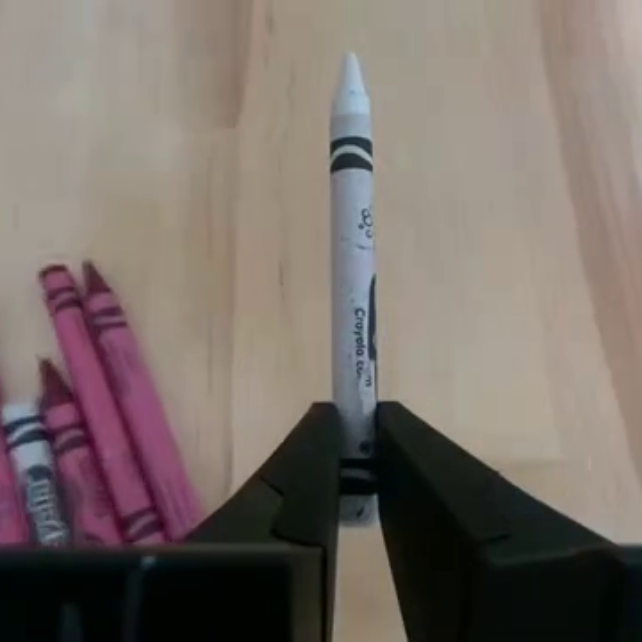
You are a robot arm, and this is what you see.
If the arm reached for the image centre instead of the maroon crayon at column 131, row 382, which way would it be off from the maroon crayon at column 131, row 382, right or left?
right
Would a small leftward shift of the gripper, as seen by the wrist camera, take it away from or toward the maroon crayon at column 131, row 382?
toward
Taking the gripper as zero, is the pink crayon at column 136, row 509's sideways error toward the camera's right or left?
left
